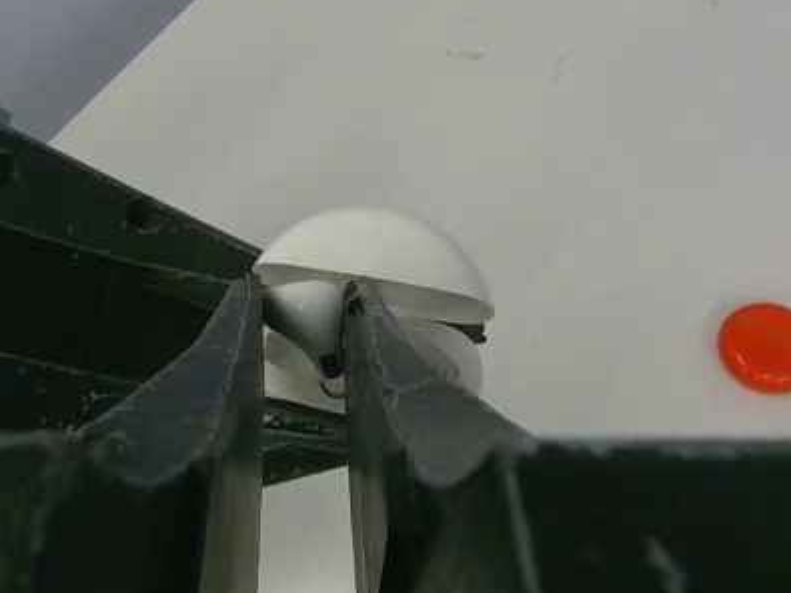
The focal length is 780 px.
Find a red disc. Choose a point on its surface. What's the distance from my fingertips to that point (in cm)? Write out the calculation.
Where the fingertips would meet: at (308, 295), depth: about 14.9 cm
Red disc: at (769, 345), depth: about 40.7 cm
Forward = object depth - fingertip depth = 40.7 - 14.9 = 25.8 cm
Right of the fingertips: about 23.9 cm
Down from the fingertips: about 5.6 cm
Straight-line distance = sqrt(forward^2 + right^2 + down^2) = sqrt(25.8^2 + 23.9^2 + 5.6^2) = 35.6 cm
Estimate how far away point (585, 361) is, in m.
0.45
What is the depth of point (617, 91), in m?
0.54
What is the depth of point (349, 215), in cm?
14.9
